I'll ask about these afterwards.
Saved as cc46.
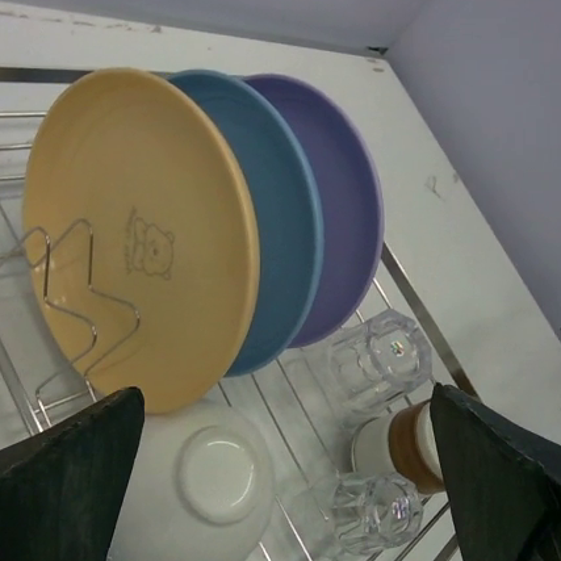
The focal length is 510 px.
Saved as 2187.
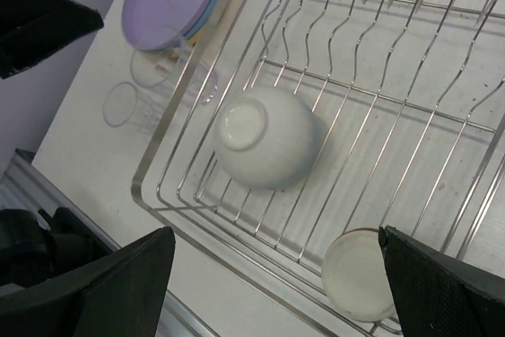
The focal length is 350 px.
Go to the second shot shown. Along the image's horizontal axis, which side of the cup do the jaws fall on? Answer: left
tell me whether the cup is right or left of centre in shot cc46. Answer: right
